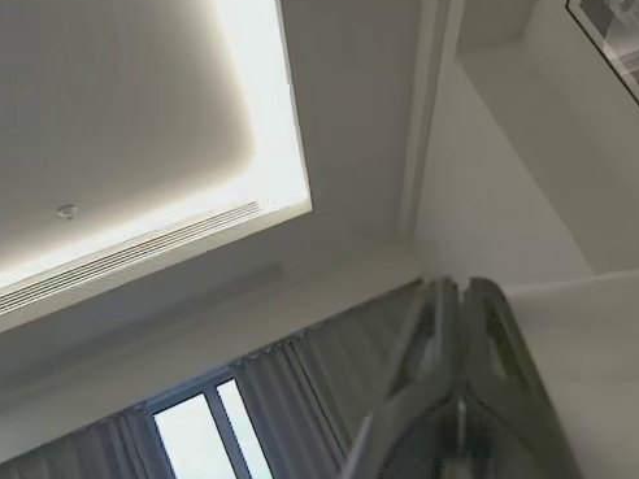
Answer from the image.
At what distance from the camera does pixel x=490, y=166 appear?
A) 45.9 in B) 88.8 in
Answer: B) 88.8 in
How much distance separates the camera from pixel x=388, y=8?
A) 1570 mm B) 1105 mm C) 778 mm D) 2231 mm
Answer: D) 2231 mm
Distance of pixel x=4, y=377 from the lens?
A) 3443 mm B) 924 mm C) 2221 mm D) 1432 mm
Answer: A) 3443 mm
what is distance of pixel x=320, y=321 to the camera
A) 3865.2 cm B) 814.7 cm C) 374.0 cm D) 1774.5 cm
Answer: C) 374.0 cm
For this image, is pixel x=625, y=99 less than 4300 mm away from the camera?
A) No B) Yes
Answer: B) Yes
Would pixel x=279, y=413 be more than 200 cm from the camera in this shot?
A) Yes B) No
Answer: A) Yes
